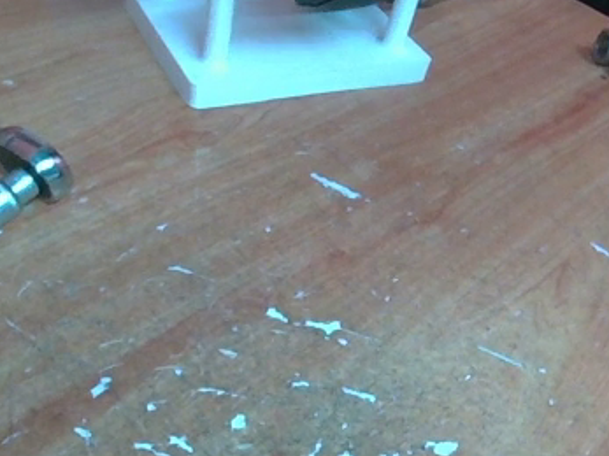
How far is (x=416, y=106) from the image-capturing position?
412 millimetres

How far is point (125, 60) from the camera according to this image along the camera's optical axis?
0.39 meters

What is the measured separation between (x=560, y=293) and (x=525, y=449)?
3.61 inches

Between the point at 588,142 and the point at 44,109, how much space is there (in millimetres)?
316

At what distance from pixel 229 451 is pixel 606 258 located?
220mm

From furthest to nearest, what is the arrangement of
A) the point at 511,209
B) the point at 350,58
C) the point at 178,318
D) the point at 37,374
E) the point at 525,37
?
the point at 525,37
the point at 350,58
the point at 511,209
the point at 178,318
the point at 37,374

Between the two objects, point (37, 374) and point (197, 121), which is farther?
point (197, 121)

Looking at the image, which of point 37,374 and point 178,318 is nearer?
point 37,374

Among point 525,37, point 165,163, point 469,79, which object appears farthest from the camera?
point 525,37

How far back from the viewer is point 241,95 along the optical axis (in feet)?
1.23

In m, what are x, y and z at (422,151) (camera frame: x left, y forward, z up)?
(-0.065, 0.378, 0.042)

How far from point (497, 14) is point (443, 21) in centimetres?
6.0

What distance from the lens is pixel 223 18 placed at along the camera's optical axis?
35.5 centimetres

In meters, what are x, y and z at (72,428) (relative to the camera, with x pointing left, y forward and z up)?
(0.076, 0.226, -0.066)

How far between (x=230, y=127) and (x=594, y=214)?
0.20 m

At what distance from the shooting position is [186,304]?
0.27m

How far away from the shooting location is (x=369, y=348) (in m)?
0.27

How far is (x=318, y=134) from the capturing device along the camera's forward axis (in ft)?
1.22

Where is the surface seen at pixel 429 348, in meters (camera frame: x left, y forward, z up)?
(-0.051, 0.279, -0.049)

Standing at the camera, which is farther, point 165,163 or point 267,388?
point 165,163

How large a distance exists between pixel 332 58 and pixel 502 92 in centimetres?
12.1

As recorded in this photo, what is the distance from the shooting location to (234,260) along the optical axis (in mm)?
293

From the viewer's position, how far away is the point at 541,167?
392 millimetres
